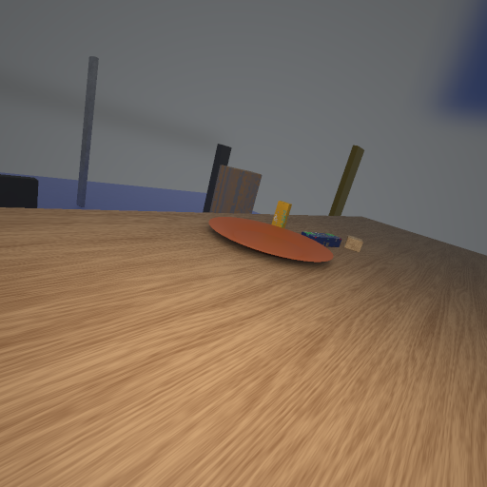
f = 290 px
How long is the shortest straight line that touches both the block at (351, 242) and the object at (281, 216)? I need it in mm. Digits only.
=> 152
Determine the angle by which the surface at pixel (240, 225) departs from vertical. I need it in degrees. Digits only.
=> 75
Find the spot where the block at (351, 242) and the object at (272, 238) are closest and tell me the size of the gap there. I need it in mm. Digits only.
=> 132
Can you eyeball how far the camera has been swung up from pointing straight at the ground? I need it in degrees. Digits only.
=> 75
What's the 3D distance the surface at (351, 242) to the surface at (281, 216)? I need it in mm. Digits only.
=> 181
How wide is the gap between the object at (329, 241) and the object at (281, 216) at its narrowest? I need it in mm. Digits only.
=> 58
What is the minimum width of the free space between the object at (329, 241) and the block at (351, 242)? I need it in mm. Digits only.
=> 20
